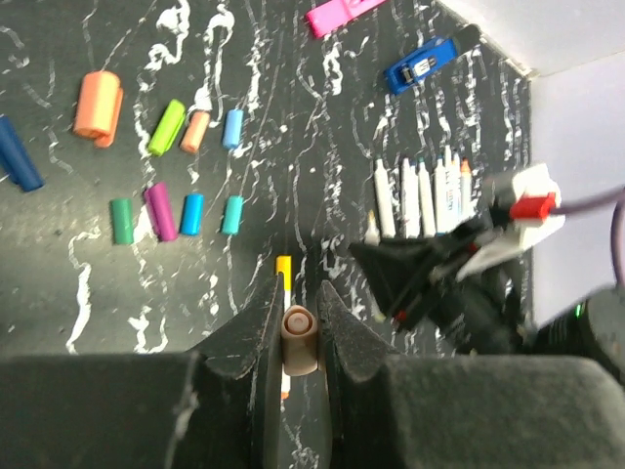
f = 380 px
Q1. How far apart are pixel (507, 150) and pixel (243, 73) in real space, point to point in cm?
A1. 53.3 cm

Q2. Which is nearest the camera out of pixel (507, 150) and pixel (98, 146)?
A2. Pixel (98, 146)

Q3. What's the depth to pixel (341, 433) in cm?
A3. 6.0 cm

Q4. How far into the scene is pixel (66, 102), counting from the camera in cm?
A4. 24.1 cm

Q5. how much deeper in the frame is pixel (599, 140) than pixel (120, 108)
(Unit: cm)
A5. 43.5 cm

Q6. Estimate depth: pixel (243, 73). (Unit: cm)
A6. 32.8 cm

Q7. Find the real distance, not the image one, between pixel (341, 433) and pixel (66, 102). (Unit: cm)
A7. 26.7 cm

